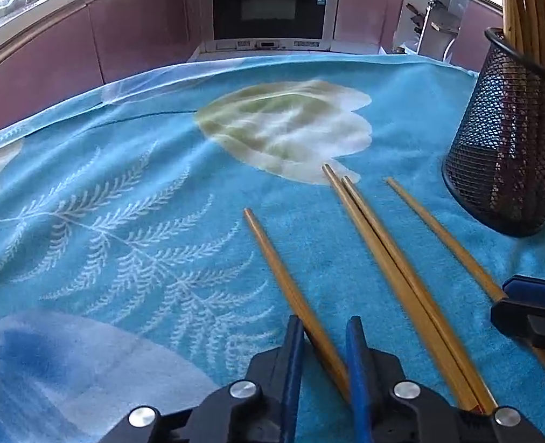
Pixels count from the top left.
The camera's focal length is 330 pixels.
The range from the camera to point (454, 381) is 11 cm.
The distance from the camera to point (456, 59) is 109 cm.
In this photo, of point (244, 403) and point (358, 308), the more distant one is point (358, 308).
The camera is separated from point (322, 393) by 11 cm.
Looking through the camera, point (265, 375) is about 9 cm away.
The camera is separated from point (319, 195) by 18 cm.
